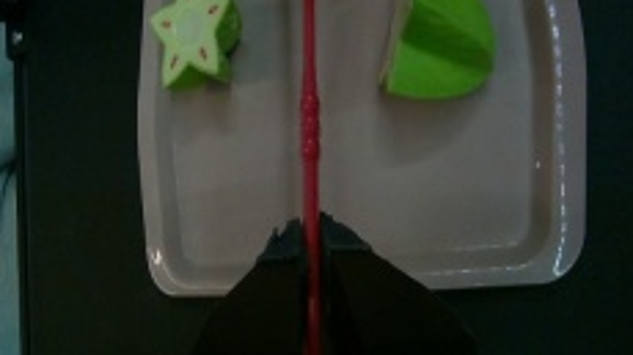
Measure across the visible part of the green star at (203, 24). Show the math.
Actual size: about 4.4 cm
Edge pixels: (158, 32), (240, 19)
Size in pixels = sqrt((240 - 158)^2 + (32 - 19)^2) = 83 px
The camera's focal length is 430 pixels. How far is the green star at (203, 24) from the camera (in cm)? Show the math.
Distance = focal length * actual size / size in pixels = 430 * 4.4 / 83 = 22.8 cm
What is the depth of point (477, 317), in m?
0.199
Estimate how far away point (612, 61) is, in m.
0.191
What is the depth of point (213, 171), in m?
0.246
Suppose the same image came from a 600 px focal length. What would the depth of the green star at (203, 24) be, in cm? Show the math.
Distance = focal length * actual size / size in pixels = 600 * 4.4 / 83 = 31.8 cm
